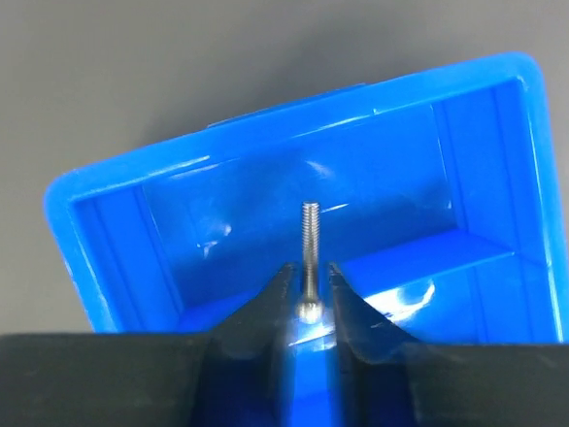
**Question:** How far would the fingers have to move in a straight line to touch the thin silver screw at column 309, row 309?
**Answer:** Roughly 0.016 meters

